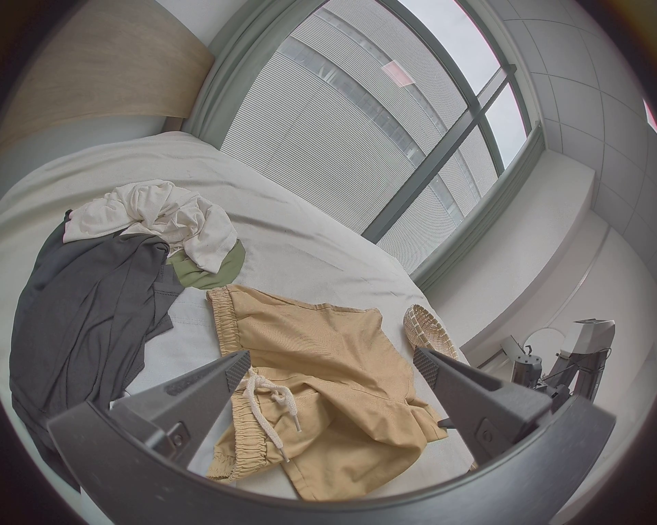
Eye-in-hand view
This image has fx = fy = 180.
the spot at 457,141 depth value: 1.069 m
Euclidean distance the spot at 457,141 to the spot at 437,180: 0.384 m
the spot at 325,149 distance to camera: 1.093 m
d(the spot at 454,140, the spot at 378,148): 0.686 m
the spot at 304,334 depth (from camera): 0.251 m
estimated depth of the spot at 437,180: 1.296 m
